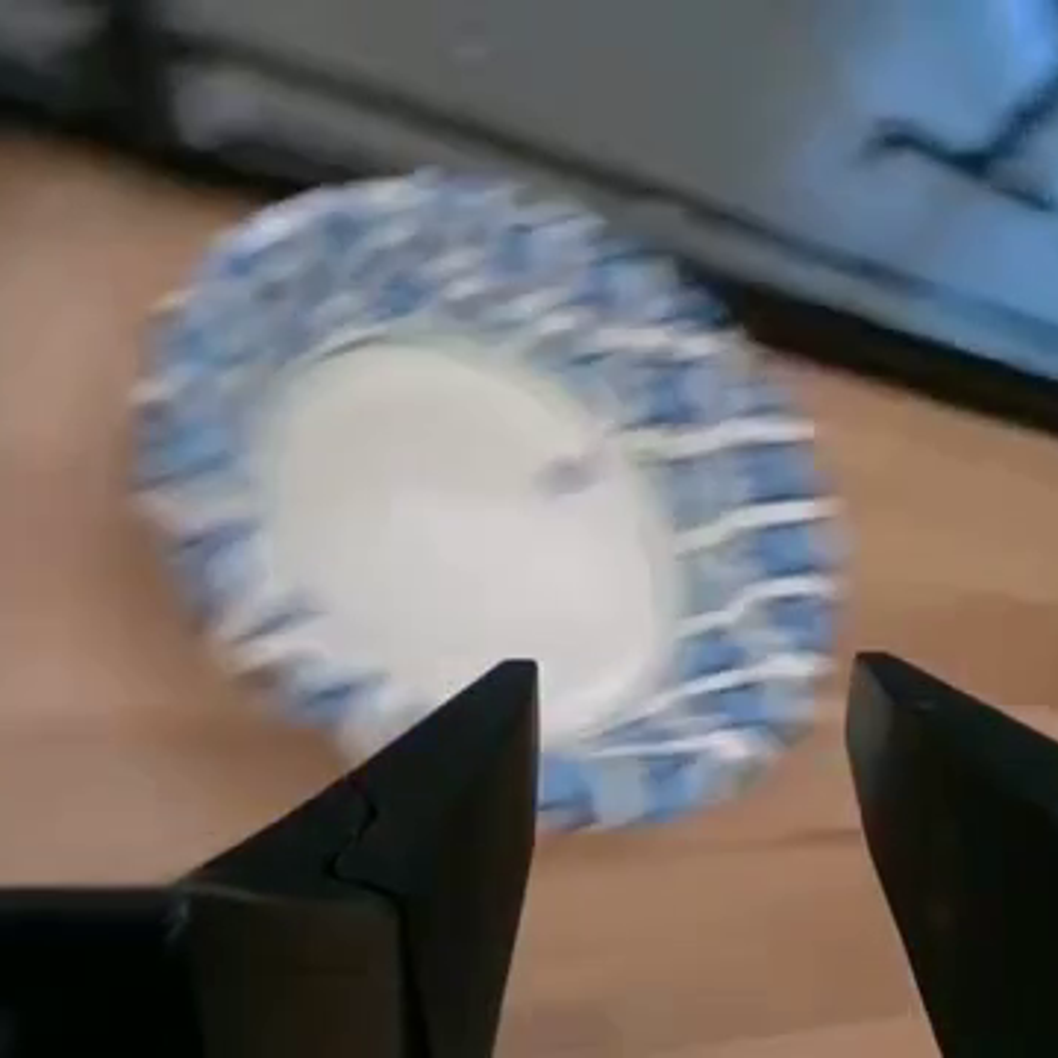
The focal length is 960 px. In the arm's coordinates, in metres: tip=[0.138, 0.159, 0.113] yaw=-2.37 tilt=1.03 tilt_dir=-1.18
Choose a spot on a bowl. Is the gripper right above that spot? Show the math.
Bowl: pixel (486, 530)
Spot straight below the gripper: (319, 907)
Offset right in the picture ≈ 0.030 m
Offset up in the picture ≈ 0.102 m
Picture right, in the arm's axes = (cos(yaw), sin(yaw)) = (cos(-2.37), sin(-2.37)) = (-0.717, -0.697)
Picture up, in the arm's axes = (-sin(yaw), cos(yaw)) = (0.697, -0.717)
Move = offset right × picture right + offset up × picture up = 0.030 × (-0.717, -0.697) + 0.102 × (0.697, -0.717) = (0.050, -0.094) m
New position = tip + move = (0.138, 0.159) + (0.050, -0.094) = (0.188, 0.065) m
Length of the move = √(0.050² + (-0.094)²) = 0.106 m
Lined up (within 0.02 m)? 0.106 ≥ 0.02, so no
